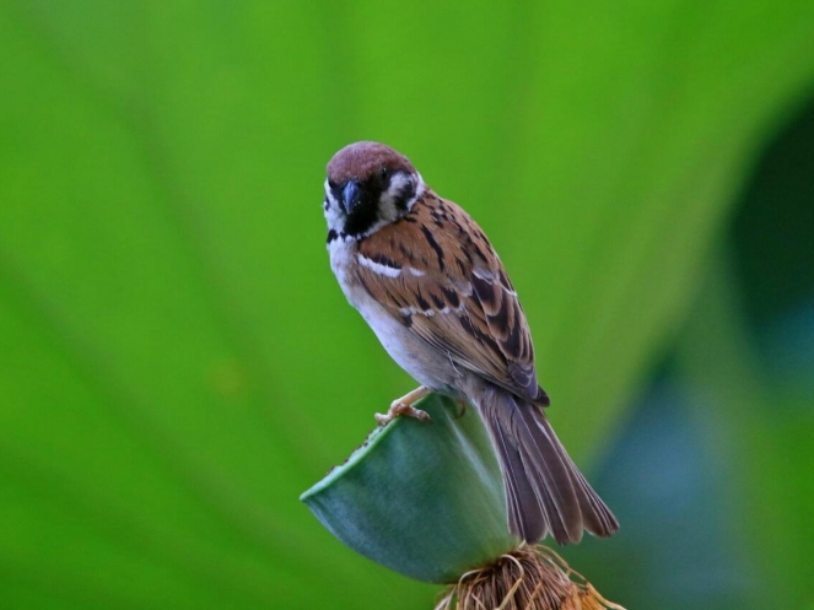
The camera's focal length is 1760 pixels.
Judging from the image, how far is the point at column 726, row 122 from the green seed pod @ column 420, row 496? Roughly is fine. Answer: roughly 13 cm
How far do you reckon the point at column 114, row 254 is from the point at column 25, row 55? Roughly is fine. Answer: roughly 6 cm
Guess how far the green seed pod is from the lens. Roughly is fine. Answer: roughly 46 cm
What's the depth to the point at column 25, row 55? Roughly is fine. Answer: roughly 48 cm
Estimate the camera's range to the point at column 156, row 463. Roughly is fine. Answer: roughly 50 cm
